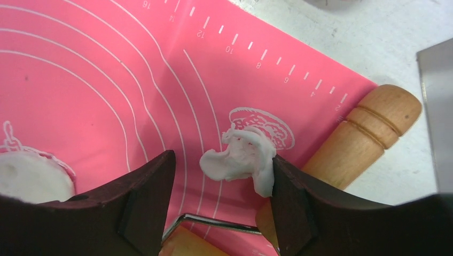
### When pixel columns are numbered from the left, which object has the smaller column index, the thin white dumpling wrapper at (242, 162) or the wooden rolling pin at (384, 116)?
the thin white dumpling wrapper

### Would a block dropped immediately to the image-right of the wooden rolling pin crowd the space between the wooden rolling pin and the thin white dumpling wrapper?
no

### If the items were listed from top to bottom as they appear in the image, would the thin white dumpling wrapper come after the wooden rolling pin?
yes

